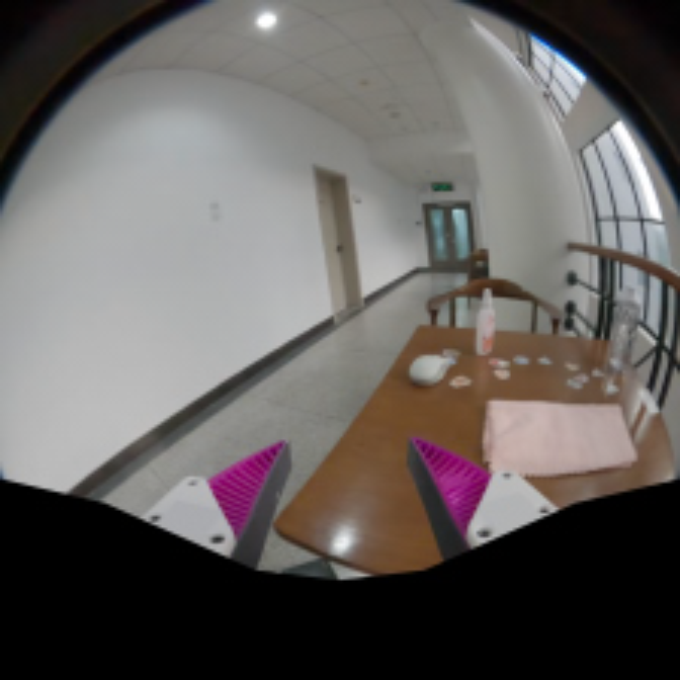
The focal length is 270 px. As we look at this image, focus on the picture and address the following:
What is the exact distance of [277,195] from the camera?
2400mm

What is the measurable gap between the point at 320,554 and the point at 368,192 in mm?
4993

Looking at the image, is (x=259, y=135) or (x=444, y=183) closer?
(x=259, y=135)

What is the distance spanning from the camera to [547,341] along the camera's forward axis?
56.2 cm

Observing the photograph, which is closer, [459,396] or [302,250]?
[459,396]

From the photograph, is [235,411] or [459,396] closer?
[459,396]

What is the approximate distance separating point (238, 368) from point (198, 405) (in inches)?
19.04

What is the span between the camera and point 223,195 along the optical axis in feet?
6.043

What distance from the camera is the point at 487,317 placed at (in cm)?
52.3

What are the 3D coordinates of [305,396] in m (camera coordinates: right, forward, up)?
(-0.253, 1.859, -0.406)

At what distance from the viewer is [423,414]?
0.405 meters

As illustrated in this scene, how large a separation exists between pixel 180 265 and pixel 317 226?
6.065ft

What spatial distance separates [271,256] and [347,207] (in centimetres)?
186.3

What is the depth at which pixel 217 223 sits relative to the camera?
1840 mm

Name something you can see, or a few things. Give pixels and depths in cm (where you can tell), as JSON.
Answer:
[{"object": "chair", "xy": [502, 289], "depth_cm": 109.5}, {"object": "bowl", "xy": [432, 368], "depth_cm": 47.6}, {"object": "long table", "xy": [380, 481], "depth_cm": 29.0}, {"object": "bottle", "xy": [484, 320], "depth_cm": 52.7}, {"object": "glossy wooden table", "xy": [380, 456], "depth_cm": 33.1}, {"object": "flat pale towel", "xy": [560, 435]}]

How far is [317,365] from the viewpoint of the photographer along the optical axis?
7.618 feet

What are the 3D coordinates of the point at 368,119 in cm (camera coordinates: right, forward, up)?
(48.3, 333.9, 375.4)

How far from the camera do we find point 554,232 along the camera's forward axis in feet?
3.496
